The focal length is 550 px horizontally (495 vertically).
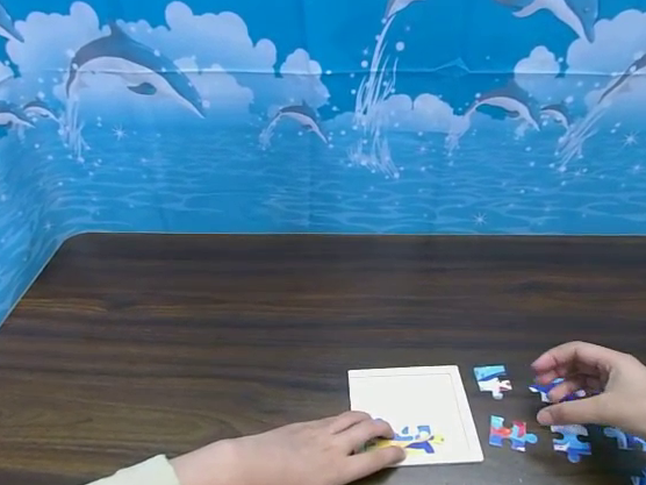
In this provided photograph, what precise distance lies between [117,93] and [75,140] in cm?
10.4

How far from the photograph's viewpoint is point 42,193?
705 mm

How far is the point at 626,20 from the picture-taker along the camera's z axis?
0.52 meters

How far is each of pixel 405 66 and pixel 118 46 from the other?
0.31 metres

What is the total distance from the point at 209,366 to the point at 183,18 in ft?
1.31

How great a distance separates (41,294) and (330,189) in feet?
1.30

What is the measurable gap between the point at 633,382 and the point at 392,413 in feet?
0.67

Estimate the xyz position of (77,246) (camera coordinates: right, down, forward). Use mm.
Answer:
(-356, 7, 795)

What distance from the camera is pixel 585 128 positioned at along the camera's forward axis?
0.60 meters

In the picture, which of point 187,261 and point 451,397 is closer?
point 451,397

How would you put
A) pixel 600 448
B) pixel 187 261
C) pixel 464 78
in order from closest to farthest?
pixel 600 448 → pixel 464 78 → pixel 187 261

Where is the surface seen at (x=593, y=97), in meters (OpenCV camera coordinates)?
(0.283, -0.169, 0.578)

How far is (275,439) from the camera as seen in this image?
428 millimetres

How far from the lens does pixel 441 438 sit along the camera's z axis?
484 millimetres

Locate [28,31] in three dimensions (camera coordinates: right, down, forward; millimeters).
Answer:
(-316, -253, 590)

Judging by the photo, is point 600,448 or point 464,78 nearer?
point 600,448

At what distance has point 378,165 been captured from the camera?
660 mm

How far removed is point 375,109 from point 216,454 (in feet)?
1.39

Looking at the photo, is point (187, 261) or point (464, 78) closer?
point (464, 78)

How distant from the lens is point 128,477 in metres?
0.36

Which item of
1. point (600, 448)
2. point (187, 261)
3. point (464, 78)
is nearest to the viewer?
point (600, 448)

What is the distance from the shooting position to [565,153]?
2.054ft

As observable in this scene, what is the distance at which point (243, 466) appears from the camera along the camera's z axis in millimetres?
391
